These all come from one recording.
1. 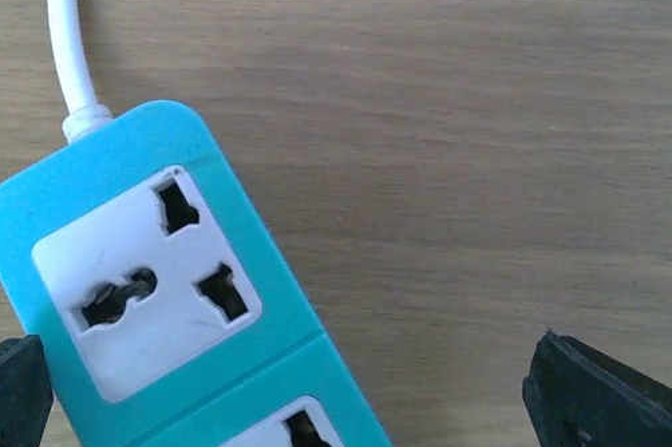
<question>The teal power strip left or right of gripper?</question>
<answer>left</answer>
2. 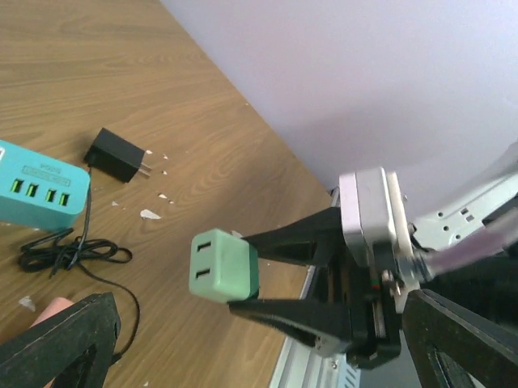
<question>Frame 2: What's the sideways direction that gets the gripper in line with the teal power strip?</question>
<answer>left</answer>
